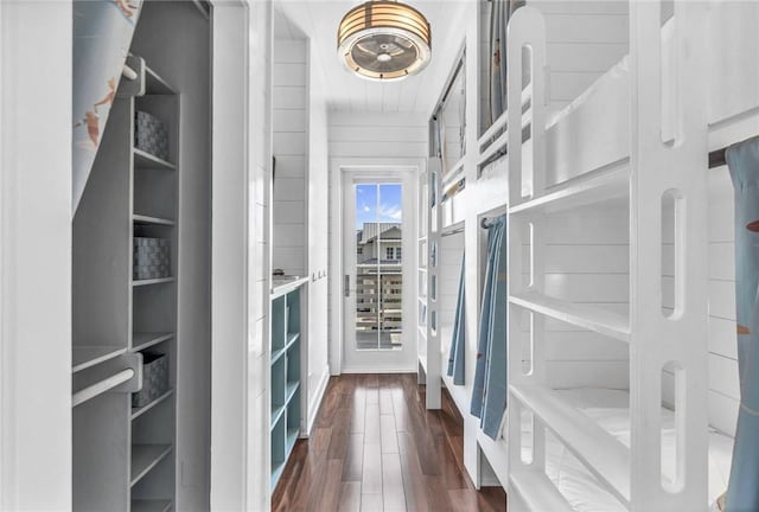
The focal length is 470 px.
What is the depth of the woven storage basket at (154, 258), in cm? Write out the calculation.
Edges: (151, 237), (151, 279)
True size ~ 14.6 cm
Apparent size = 279 - 237 = 42 px
Depth = focal length * true size / apparent size = 470 * 14.6 / 42 = 163.4 cm
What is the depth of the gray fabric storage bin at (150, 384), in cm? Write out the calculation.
Edges: (155, 352), (143, 407)
True size ~ 19.9 cm
Apparent size = sqrt((155 - 143)**2 + (407 - 352)**2) = 56 px
Depth = focal length * true size / apparent size = 470 * 19.9 / 56 = 167.0 cm
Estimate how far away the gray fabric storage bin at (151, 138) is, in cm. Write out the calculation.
Edges: (136, 111), (167, 159)
True size ~ 20.2 cm
Apparent size = sqrt((167 - 136)**2 + (159 - 111)**2) = 57 px
Depth = focal length * true size / apparent size = 470 * 20.2 / 57 = 166.6 cm
